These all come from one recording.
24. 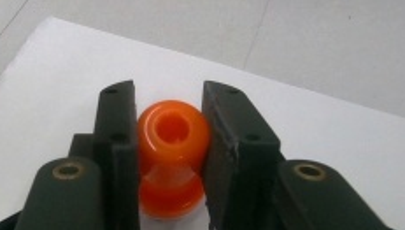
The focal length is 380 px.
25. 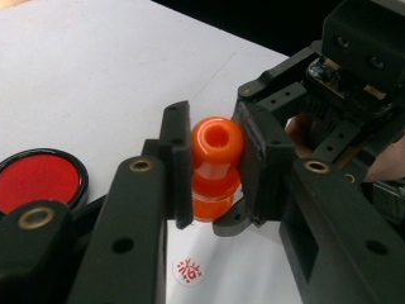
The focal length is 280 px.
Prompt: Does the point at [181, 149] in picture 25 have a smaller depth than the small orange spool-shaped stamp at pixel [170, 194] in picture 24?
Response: Yes

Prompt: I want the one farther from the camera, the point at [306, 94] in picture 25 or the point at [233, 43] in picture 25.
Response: The point at [233, 43] in picture 25

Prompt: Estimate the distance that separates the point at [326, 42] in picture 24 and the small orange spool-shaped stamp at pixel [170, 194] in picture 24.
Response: About 94 millimetres

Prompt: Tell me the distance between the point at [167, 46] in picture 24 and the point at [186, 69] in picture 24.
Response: About 13 millimetres

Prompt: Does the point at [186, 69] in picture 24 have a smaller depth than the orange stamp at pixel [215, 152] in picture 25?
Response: No

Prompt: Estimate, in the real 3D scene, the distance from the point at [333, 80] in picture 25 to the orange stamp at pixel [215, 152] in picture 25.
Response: About 96 millimetres

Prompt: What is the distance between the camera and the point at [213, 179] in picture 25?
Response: About 104 millimetres

